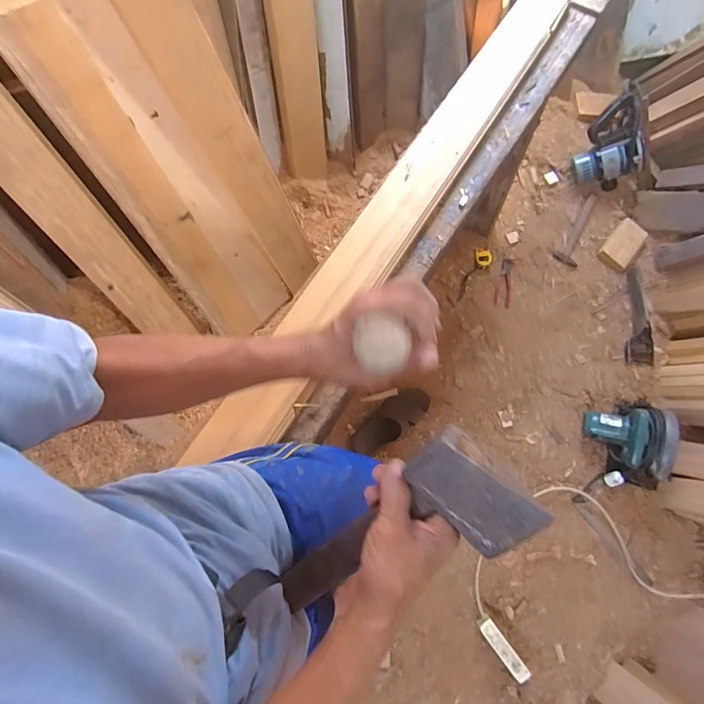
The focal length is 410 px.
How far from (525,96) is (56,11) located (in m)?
0.864

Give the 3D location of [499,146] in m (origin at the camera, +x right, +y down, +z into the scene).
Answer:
(0.307, -0.429, 0.854)

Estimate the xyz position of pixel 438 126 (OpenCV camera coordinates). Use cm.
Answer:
(17.3, -44.9, 81.7)

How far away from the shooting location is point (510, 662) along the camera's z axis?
1043 millimetres

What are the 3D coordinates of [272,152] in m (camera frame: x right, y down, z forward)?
(-0.233, -0.585, 1.201)

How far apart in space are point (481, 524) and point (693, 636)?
1.207m

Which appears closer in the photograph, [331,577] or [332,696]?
[332,696]

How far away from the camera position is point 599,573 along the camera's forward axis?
44.86 inches

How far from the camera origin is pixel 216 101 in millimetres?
733

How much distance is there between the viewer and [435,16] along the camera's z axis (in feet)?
4.037

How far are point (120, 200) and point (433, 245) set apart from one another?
0.578 m

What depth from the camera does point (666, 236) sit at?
141.7cm

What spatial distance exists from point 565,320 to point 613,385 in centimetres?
25.2

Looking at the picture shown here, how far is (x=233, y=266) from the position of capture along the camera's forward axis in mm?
942

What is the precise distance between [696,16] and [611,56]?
28.4 cm

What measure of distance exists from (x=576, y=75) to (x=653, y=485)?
59.20 inches

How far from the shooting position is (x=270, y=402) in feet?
2.084

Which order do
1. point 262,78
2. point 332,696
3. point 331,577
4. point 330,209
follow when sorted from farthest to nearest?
point 330,209 > point 262,78 > point 331,577 > point 332,696

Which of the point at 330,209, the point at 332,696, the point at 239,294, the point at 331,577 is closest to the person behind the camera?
the point at 332,696

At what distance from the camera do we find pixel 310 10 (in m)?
1.017

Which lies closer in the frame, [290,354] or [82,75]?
[290,354]

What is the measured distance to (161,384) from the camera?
0.374 meters

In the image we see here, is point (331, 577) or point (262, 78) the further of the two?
point (262, 78)
